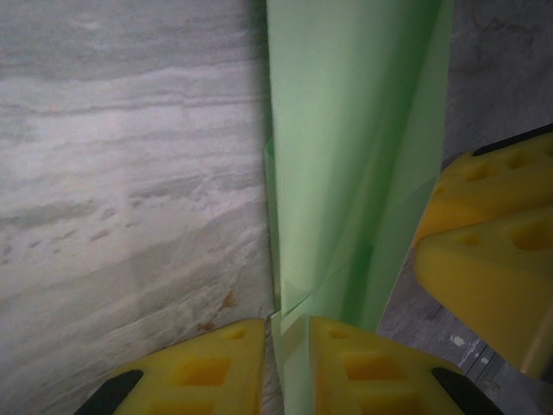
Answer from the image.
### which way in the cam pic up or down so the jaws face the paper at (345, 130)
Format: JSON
{"answer": "up"}

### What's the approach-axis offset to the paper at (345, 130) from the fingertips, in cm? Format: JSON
{"answer_cm": 2.3}

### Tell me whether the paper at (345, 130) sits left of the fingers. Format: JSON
{"answer": false}

